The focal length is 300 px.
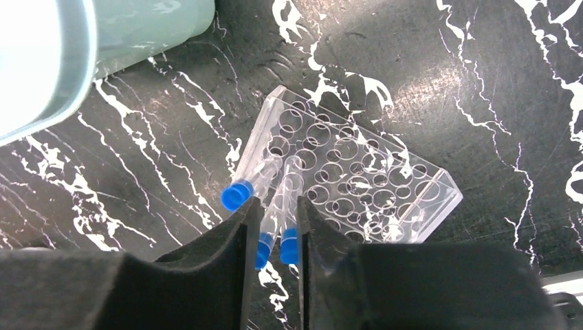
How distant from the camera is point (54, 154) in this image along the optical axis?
0.881ft

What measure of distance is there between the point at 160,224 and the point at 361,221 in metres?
0.186

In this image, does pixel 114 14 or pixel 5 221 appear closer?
pixel 114 14

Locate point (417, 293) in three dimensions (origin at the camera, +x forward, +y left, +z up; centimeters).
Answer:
(3.2, -1.3, -1.4)

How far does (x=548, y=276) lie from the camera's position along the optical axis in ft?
0.106

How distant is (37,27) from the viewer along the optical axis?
6.2cm

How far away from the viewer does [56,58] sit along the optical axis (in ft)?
0.212

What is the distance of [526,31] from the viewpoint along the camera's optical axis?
0.546 feet

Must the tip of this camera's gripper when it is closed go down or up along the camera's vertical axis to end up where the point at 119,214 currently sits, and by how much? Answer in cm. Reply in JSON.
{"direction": "down", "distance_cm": 2.8}

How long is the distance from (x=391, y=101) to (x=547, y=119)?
0.096m

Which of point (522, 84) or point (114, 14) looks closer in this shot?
point (114, 14)

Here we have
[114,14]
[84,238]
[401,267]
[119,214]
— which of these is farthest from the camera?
[84,238]

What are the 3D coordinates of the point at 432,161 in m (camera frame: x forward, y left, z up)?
(0.209, -0.099, 0.004)

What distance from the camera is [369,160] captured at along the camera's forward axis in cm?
21.5

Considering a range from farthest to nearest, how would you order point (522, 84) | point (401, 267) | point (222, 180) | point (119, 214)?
point (119, 214), point (222, 180), point (522, 84), point (401, 267)

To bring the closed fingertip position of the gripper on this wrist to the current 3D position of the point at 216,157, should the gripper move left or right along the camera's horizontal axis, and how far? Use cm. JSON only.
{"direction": "left", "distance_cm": 5.3}

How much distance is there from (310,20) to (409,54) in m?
0.065

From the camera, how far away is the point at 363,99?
0.199 meters

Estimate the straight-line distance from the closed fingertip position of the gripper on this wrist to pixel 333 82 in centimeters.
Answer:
9.5

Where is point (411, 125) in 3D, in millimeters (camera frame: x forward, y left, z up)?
(201, -81, 29)

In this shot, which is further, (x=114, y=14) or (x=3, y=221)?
(x=3, y=221)

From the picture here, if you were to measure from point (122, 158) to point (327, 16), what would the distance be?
20.3cm

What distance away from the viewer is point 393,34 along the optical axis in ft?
0.588

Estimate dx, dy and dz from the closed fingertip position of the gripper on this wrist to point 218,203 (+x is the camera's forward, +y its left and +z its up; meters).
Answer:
(0.110, 0.056, -0.013)

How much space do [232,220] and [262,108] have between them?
11.6cm

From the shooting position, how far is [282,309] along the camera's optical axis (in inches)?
11.91
